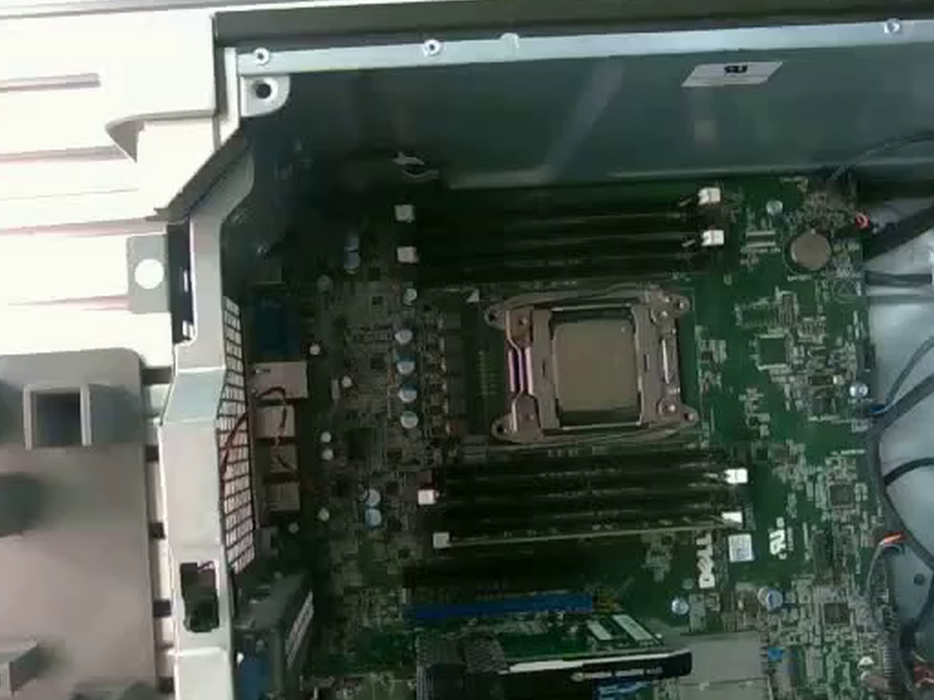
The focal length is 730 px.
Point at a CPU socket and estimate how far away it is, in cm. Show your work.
Position in the image: (593, 370)
Opposite edges: (509, 369), (677, 361)
Apparent size = √((677 - 509)² + (369 - 361)²) = 168 px
Physical size ≈ 8.3 cm
Distance from the camera = focal length · physical size / apparent size = 730 · 8.3 / 168 = 36.1 cm
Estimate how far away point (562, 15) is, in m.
0.21
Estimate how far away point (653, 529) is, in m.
0.35
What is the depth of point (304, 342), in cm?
35.6
